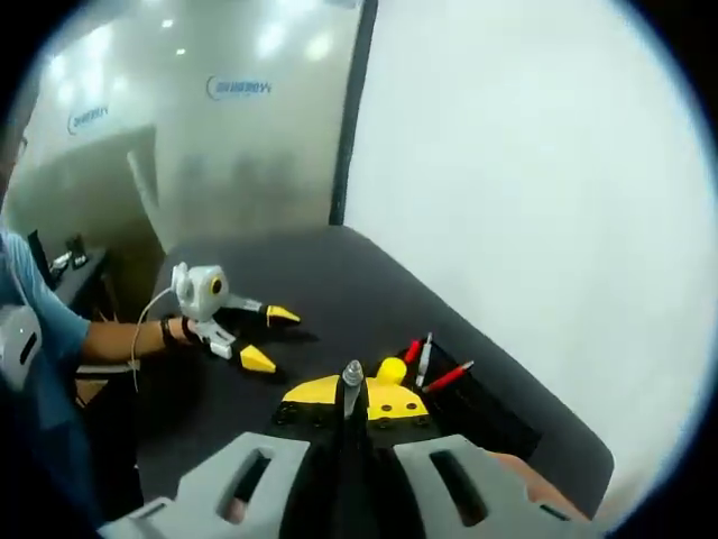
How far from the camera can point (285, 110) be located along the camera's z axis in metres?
0.68

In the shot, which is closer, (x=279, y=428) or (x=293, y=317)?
(x=279, y=428)

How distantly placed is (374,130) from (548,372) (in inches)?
33.15

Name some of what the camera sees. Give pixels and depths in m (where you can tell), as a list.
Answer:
- pen [352, 375]: 0.113 m
- holder [485, 402]

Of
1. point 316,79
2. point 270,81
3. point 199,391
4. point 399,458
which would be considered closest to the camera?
point 399,458

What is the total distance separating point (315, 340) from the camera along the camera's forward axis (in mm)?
402

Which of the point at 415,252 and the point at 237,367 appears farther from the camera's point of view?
the point at 415,252

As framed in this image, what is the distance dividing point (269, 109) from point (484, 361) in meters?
0.95

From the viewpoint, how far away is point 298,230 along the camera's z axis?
2.759ft

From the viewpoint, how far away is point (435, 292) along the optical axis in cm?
59.9

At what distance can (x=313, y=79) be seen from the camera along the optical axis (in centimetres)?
65.3

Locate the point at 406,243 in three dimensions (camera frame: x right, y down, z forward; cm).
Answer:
(14.3, -7.3, 67.3)

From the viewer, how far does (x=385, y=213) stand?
0.74m

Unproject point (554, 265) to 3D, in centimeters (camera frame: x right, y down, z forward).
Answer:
(35.8, -0.5, 32.0)

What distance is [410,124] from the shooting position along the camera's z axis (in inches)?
22.42

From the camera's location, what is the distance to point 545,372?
0.34 metres

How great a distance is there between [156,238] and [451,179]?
3.305ft

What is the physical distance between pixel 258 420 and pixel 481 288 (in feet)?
1.62
